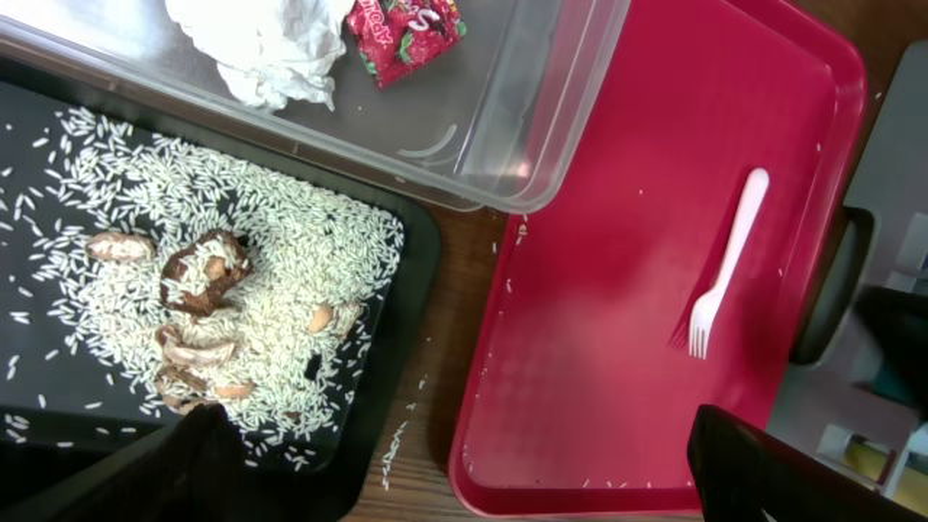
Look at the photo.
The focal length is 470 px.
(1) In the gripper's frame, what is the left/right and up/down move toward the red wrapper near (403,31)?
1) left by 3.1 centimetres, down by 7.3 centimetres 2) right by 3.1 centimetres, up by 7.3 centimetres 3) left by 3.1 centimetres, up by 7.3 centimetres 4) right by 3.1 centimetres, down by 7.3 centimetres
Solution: 3
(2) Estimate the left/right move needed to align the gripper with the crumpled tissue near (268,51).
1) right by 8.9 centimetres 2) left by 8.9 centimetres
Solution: 2
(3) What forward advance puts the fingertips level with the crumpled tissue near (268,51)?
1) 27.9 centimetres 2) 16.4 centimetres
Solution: 2
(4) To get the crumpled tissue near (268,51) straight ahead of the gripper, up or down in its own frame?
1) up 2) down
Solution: 1
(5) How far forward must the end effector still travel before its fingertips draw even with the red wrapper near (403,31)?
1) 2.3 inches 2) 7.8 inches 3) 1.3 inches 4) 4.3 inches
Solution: 2
